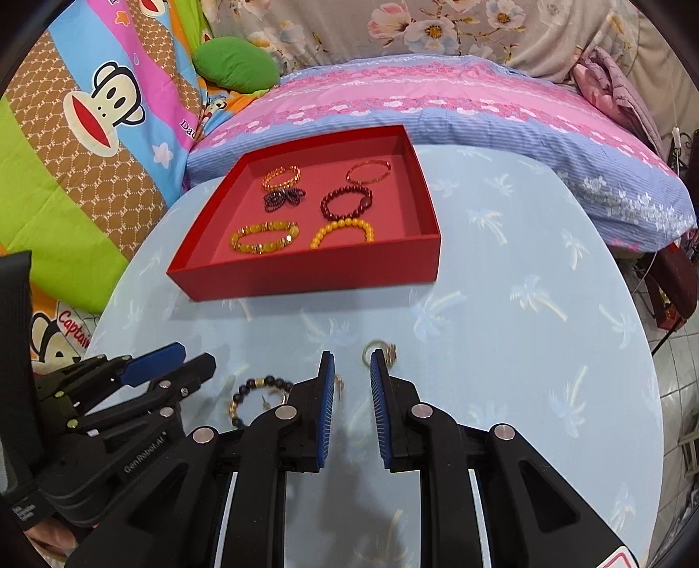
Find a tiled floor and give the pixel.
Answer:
[682,372]

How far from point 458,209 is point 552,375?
18.6 cm

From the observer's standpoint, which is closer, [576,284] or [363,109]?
[576,284]

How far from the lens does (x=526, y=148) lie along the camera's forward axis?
33.3 centimetres

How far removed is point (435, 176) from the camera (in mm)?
301

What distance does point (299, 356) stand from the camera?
0.197 m

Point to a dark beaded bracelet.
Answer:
[258, 389]

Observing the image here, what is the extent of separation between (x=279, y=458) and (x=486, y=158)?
0.408 m

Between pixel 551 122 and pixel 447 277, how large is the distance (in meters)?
0.465

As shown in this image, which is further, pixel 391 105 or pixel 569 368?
pixel 391 105

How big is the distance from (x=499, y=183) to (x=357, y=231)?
0.191 meters

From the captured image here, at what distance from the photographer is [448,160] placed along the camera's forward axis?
322 millimetres

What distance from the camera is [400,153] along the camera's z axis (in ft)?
1.133

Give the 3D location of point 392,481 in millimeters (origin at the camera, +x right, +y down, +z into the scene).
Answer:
(25, 114, 135)

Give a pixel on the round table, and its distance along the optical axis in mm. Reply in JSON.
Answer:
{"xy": [524, 306], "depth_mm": 183}

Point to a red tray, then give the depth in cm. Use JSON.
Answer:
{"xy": [306, 275], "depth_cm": 21.0}

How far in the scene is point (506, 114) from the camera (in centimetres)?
36.0

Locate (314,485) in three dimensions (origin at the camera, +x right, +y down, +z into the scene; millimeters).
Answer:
(-23, 122, 140)

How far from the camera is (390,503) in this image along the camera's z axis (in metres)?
0.127

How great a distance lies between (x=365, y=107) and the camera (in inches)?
16.69

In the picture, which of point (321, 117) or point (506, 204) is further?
point (321, 117)
